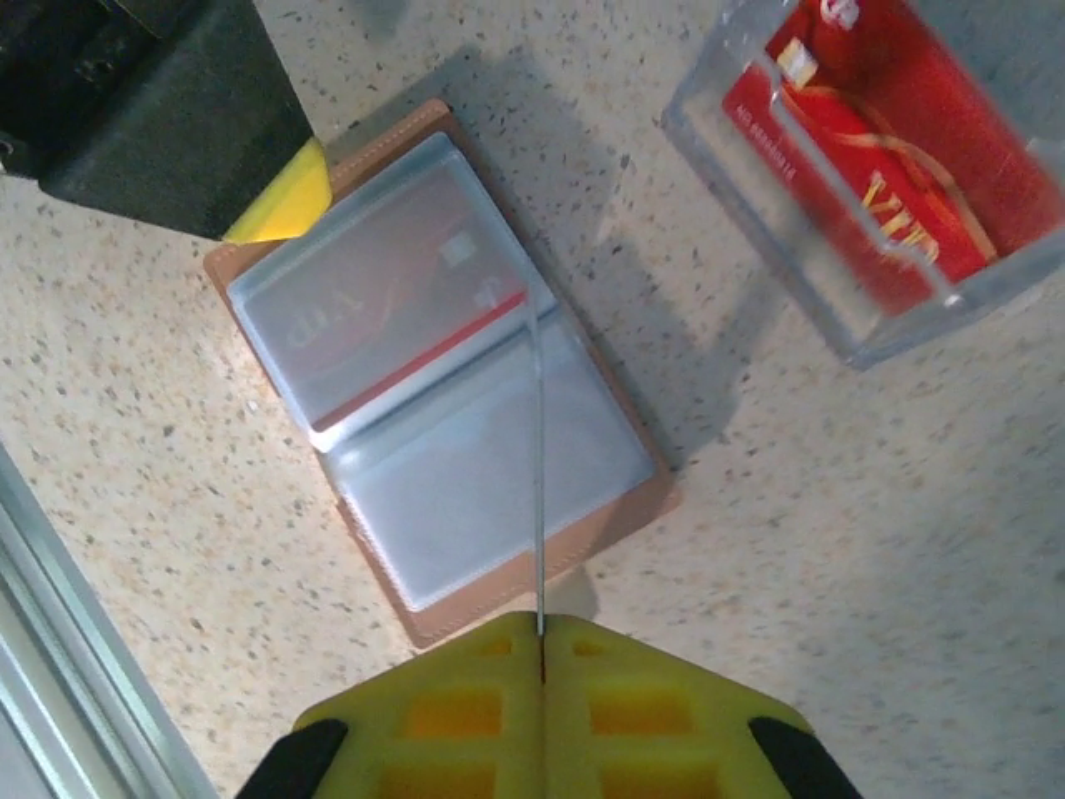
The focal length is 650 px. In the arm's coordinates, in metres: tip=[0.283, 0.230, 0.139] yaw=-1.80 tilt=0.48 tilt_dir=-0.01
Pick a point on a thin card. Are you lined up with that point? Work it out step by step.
Thin card: at (400, 308)
Spot straight below the gripper: (583, 519)
Error right in the image ≈ -0.059 m
Error up in the image ≈ 0.067 m
Image right, in the arm's axes = (cos(yaw), sin(yaw)) = (cos(-1.80), sin(-1.80)) = (-0.227, -0.974)
Image up, in the arm's axes = (-sin(yaw), cos(yaw)) = (0.974, -0.227)
Move = error right * image right + error up * image up = -0.059 * (-0.227, -0.974) + 0.067 * (0.974, -0.227) = (0.079, 0.042) m
New position = tip + move = (0.283, 0.230) + (0.079, 0.042) = (0.362, 0.272) m
Distance to move = sqrt(0.079^2 + 0.042^2) = 0.089 m
Lined up (within 0.02 m)? 0.089 >= 0.02, so no
